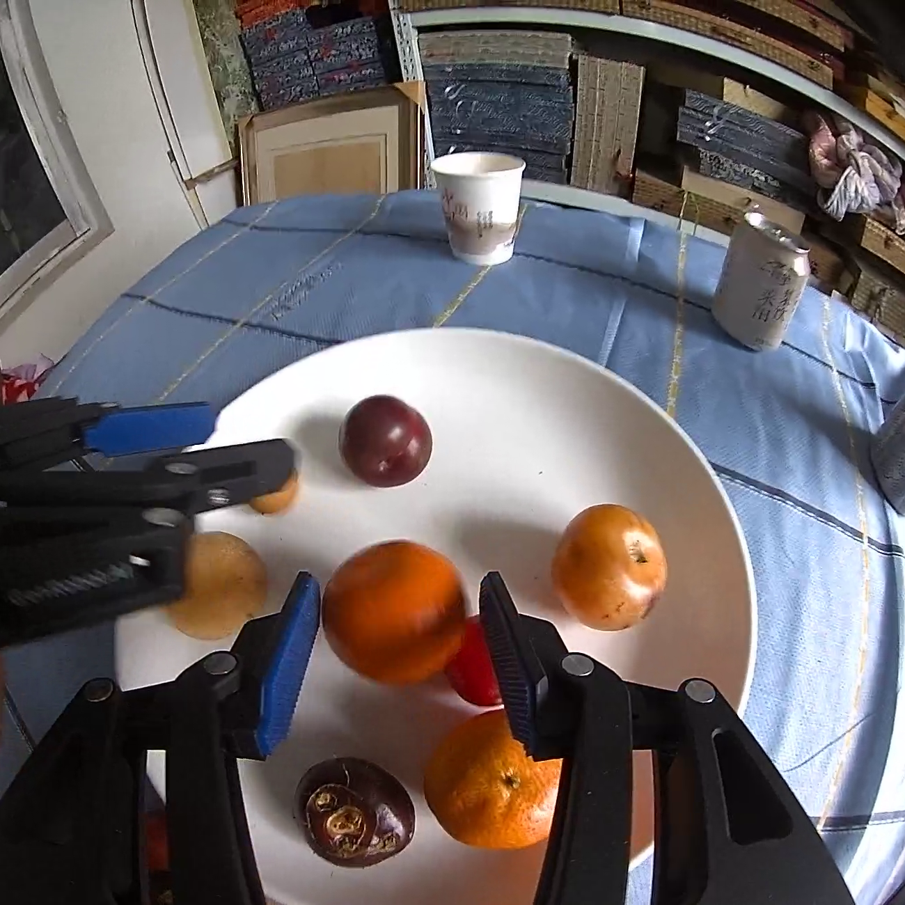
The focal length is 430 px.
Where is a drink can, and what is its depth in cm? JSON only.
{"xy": [748, 303], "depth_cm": 20.5}
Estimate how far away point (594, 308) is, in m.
0.265
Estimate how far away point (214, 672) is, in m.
0.071
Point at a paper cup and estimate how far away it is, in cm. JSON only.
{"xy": [477, 184], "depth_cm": 25.0}
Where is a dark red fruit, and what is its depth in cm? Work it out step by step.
Location: (385, 438)
Edge pixels: (346, 416), (423, 468)
Apparent size = √((423 - 346)² + (468 - 416)²) = 93 px
True size ≈ 3.9 cm
Depth = focal length · true size / apparent size = 430 · 3.9 / 93 = 18.0 cm
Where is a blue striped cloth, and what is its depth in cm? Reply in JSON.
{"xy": [280, 294], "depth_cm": 32.8}
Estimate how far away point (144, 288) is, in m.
0.380
